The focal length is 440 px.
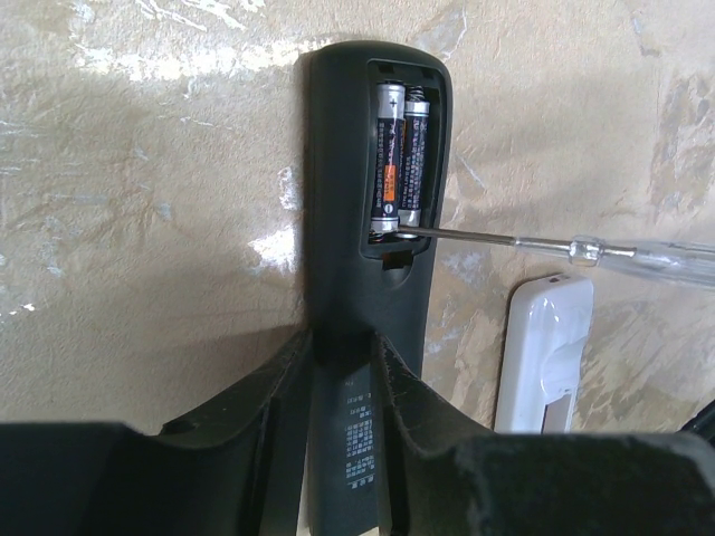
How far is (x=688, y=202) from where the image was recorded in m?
0.273

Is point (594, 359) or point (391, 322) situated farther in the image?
point (594, 359)

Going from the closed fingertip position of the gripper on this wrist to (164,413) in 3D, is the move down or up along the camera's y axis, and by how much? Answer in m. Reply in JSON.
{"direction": "down", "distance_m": 0.020}

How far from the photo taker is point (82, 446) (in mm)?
32

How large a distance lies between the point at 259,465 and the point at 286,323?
0.258 ft

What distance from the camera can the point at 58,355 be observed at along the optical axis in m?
0.116

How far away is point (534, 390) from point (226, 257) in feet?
0.511

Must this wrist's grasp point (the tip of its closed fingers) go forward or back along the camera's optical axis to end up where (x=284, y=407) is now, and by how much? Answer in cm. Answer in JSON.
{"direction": "back", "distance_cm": 5.7}

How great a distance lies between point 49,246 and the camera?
108 millimetres

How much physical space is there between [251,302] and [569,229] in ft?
0.527

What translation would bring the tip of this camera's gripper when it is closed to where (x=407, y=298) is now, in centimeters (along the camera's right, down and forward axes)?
(2.3, -1.5, 0.1)

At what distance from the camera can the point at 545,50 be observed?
175 millimetres

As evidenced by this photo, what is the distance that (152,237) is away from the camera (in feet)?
0.393

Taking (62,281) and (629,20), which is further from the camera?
(629,20)

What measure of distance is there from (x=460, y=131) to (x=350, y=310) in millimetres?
81

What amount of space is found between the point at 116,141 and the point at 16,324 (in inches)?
2.09

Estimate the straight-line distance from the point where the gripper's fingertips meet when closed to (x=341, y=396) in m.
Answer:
0.019

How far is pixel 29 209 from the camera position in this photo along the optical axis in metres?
0.104

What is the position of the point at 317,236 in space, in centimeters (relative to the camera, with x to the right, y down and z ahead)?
(-1.5, -1.1, 13.5)

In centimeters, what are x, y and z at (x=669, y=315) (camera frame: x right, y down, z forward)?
(21.6, 3.1, 30.5)

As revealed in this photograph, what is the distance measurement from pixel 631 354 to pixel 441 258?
0.196m

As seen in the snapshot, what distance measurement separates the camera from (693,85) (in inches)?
9.36

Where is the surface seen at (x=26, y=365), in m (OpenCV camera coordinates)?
(-0.089, 0.025, 0.113)

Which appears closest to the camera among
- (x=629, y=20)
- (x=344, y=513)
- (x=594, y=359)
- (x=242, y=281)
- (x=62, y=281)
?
(x=62, y=281)

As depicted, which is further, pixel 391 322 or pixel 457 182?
pixel 457 182

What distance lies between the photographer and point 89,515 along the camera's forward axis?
33 millimetres

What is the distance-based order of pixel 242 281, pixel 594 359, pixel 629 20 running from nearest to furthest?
pixel 242 281
pixel 629 20
pixel 594 359
